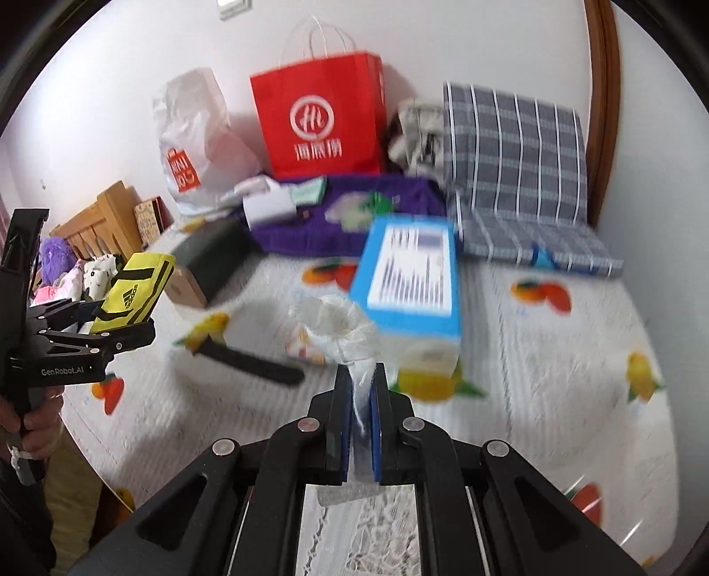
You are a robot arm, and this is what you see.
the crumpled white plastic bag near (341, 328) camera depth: 4.5 inches
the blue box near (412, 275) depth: 8.8 inches
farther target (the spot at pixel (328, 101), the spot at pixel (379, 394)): The spot at pixel (328, 101)
